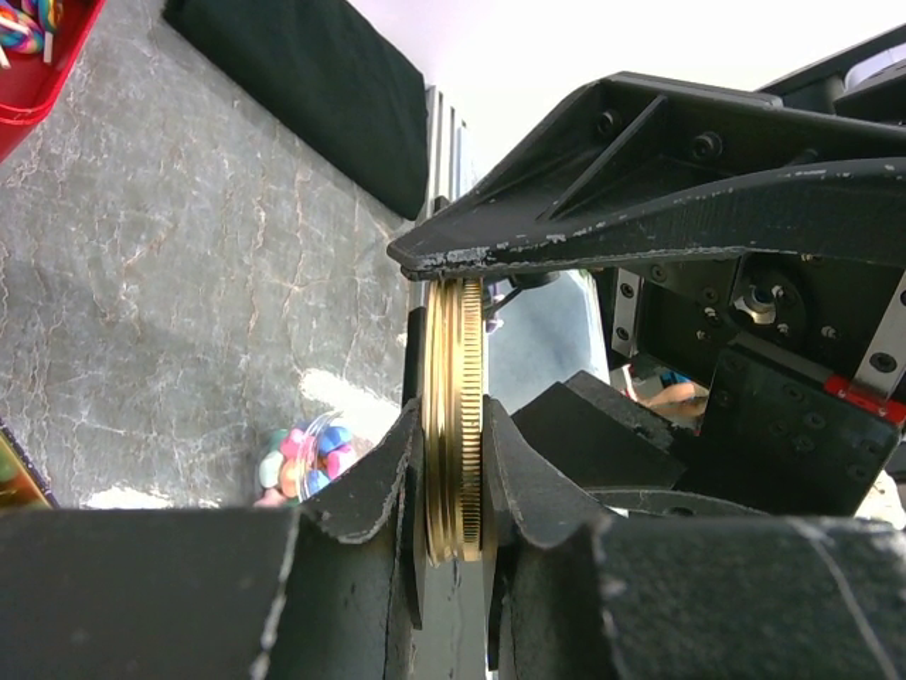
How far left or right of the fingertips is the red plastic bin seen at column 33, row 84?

left by 233mm

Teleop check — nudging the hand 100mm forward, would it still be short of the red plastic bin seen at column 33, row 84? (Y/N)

Y

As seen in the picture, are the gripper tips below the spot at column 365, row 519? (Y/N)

N

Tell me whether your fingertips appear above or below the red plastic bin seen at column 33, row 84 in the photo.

below

